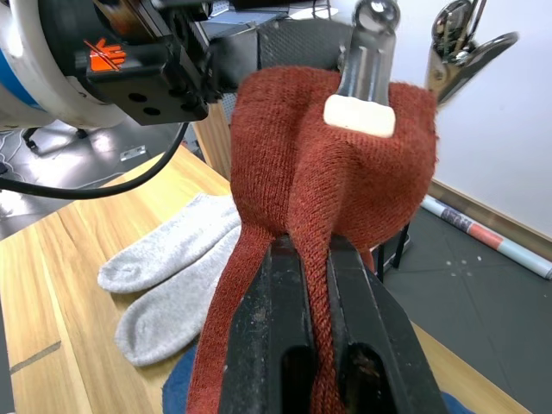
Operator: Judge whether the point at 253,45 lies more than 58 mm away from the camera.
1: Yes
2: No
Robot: 1
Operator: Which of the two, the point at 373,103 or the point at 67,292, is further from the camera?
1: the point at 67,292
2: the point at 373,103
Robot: 1
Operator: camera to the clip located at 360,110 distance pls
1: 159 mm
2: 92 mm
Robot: 2
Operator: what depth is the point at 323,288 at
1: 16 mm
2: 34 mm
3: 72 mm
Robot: 3
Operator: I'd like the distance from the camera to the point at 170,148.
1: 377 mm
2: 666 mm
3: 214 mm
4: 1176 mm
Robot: 3
